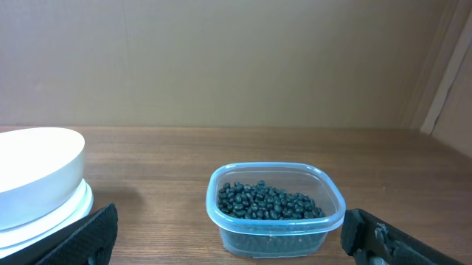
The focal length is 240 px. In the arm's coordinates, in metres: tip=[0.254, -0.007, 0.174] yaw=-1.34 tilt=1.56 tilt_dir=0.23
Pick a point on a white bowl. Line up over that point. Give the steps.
White bowl: at (41, 151)
Where the gripper would land: below the picture
Gap right in the picture ~ -0.293 m
Gap up in the picture ~ 0.243 m
Picture right, in the arm's axes = (cos(yaw), sin(yaw)) = (cos(-1.34), sin(-1.34)) = (0.229, -0.973)
Picture up, in the arm's axes = (-sin(yaw), cos(yaw)) = (0.973, 0.229)
Move = gap right * picture right + gap up * picture up = -0.293 * (0.229, -0.973) + 0.243 * (0.973, 0.229) = (0.169, 0.341) m
Target = tip + move = (0.254, -0.007) + (0.169, 0.341) = (0.423, 0.334) m
Distance to move = sqrt(0.169**2 + 0.341**2) = 0.381 m
Lined up already (within 0.02 m)? 0.381 >= 0.02, so no
